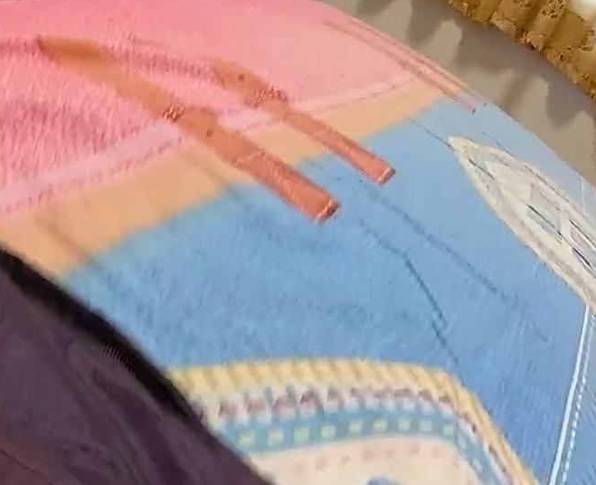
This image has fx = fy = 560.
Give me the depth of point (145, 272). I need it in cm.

24.1 centimetres.

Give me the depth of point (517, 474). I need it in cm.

25.0 centimetres.

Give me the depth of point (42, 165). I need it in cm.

27.2 centimetres.

